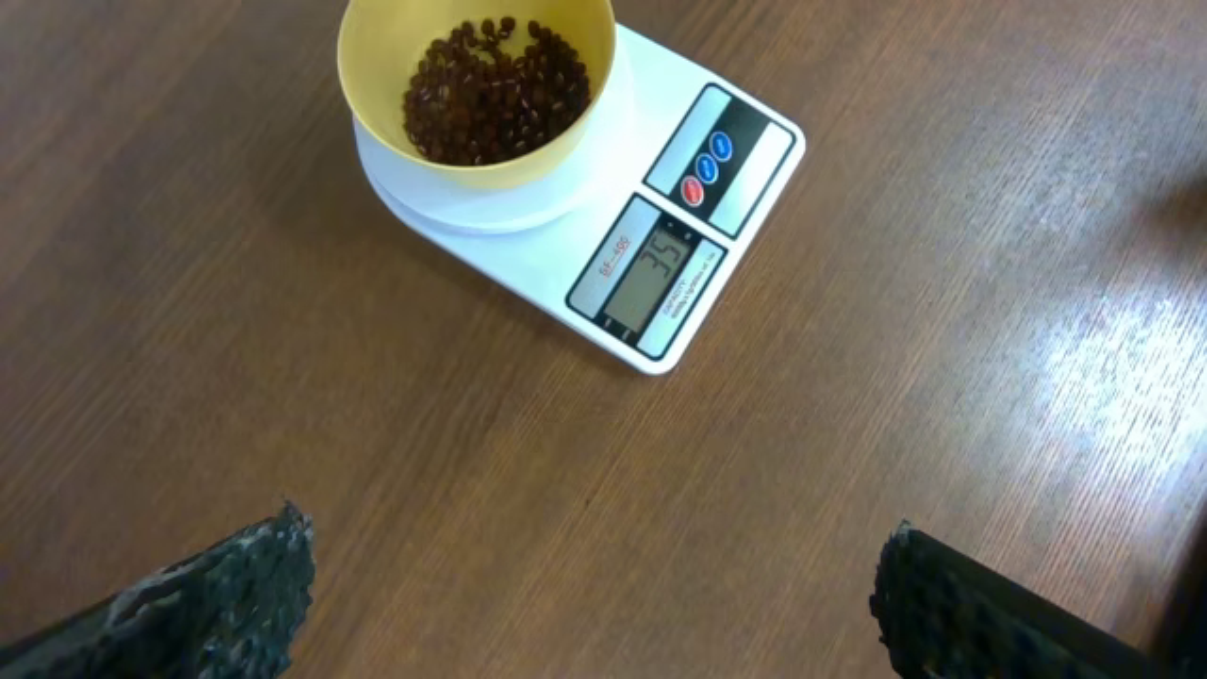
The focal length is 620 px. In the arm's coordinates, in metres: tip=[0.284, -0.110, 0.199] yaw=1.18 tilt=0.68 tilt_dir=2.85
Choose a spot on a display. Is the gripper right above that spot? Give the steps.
Display: at (649, 264)
Going straight down, the gripper lands at: (634, 502)
Error right in the picture ≈ 0.008 m
Error up in the picture ≈ 0.115 m
Picture right, in the arm's axes = (cos(yaw), sin(yaw)) = (cos(1.18), sin(1.18)) = (0.381, 0.925)
Picture up, in the arm's axes = (-sin(yaw), cos(yaw)) = (-0.925, 0.381)
Move = error right × picture right + error up × picture up = 0.008 × (0.381, 0.925) + 0.115 × (-0.925, 0.381) = (-0.103, 0.051) m
New position = tip + move = (0.284, -0.110) + (-0.103, 0.051) = (0.181, -0.059) m
Distance to move = √((-0.103)² + 0.051²) = 0.115 m
Lined up (within 0.02 m)? 0.115 ≥ 0.02, so no
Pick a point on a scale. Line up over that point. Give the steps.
Scale: at (659, 95)
Going straight down, the gripper lands at: (634, 502)
Error right in the picture ≈ 0.014 m
Error up in the picture ≈ 0.206 m
Picture right, in the arm's axes = (cos(yaw), sin(yaw)) = (cos(1.18), sin(1.18)) = (0.381, 0.925)
Picture up, in the arm's axes = (-sin(yaw), cos(yaw)) = (-0.925, 0.381)
Move = error right × picture right + error up × picture up = 0.014 × (0.381, 0.925) + 0.206 × (-0.925, 0.381) = (-0.185, 0.091) m
New position = tip + move = (0.284, -0.110) + (-0.185, 0.091) = (0.099, -0.019) m
Distance to move = √((-0.185)² + 0.091²) = 0.206 m
Lined up already (within 0.02 m)? 0.206 ≥ 0.02, so no
